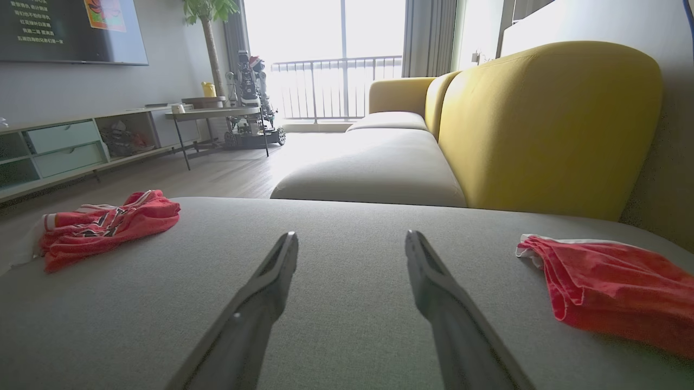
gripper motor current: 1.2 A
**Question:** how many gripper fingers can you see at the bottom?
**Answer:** two fingers

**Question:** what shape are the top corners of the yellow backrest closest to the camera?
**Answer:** they're rounded and smoothly curved.

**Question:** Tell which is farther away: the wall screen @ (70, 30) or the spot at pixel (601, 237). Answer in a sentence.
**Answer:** The wall screen @ (70, 30), it's more distant.

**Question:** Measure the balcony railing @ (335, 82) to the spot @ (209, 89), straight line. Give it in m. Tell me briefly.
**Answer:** ~1.61 metres

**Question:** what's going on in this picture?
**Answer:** a robot gripper is held over a grey sofa seat with red clothing on either side, in a living room with a tv and a bright balcony window.

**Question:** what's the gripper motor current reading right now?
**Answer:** the gripper motor current is 1.2 A.

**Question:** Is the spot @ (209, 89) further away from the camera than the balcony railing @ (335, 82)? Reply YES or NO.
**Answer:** NO

